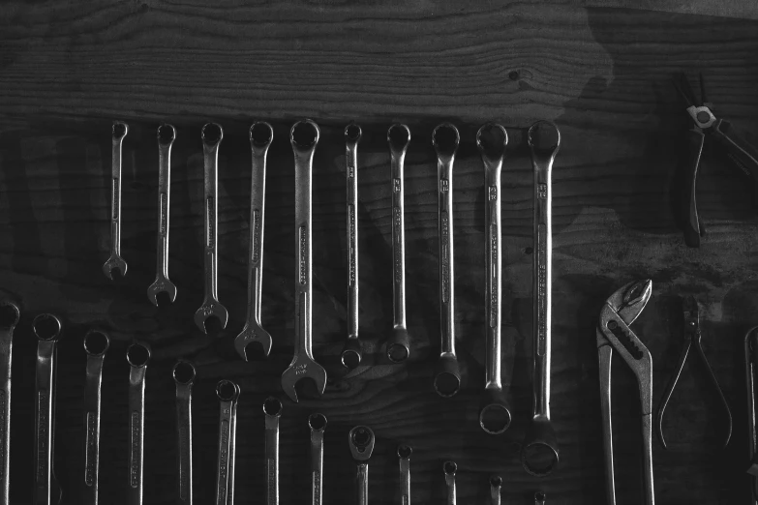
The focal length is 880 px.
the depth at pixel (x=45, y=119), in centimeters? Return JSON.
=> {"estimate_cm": 73.0}
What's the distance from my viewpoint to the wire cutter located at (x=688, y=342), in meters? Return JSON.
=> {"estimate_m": 0.696}
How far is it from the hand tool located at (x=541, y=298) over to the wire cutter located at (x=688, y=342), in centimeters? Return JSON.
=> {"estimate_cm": 12.2}
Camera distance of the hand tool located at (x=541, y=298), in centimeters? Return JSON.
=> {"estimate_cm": 69.2}
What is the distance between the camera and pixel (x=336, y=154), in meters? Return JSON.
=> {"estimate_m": 0.717}
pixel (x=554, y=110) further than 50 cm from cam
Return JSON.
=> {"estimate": true}
